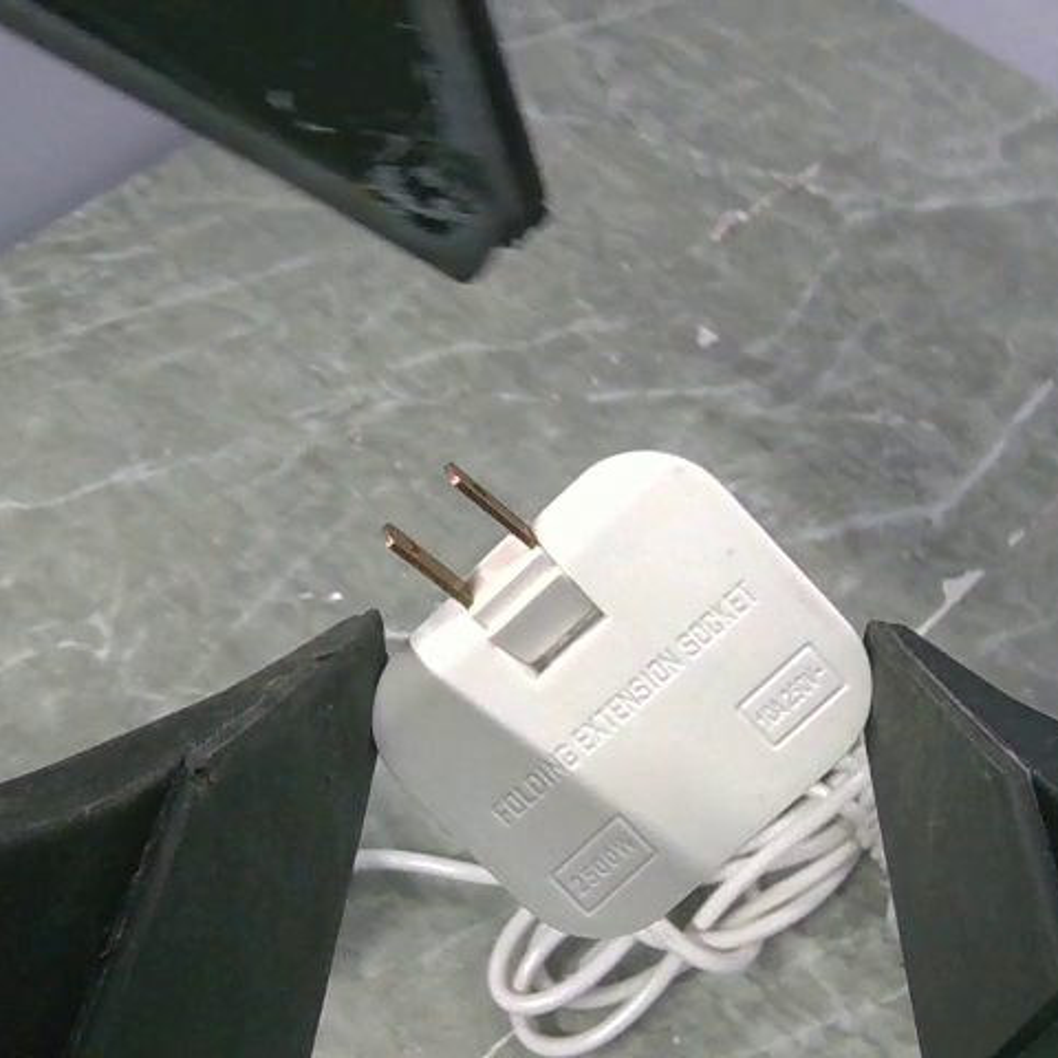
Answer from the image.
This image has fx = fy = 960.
The plug width?
1: 2.5 inches 2: 0.6 inches 3: 1.6 inches 4: 1.0 inches
Answer:
1
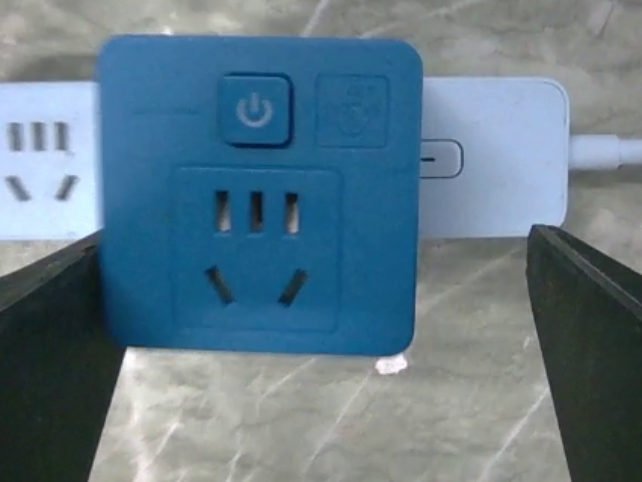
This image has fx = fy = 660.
The blue cube-shaped plastic socket adapter seen at (263, 127) width?
1: 3.3 inches 2: 4.9 inches 3: 2.3 inches 4: 1.5 inches
Answer:
3
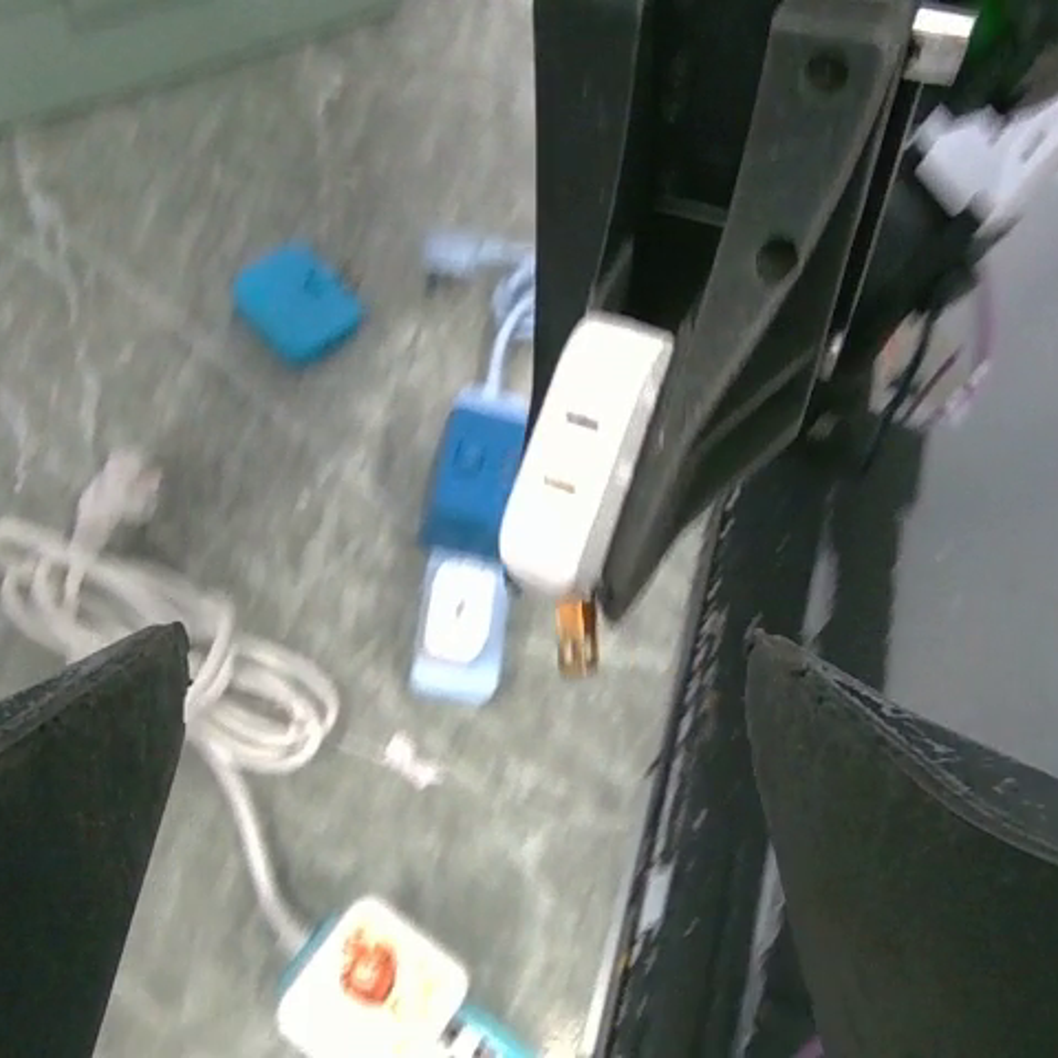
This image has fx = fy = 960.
The blue socket block seen at (296, 303) width?
1: 2.8 inches 2: 5.6 inches
Answer:
1
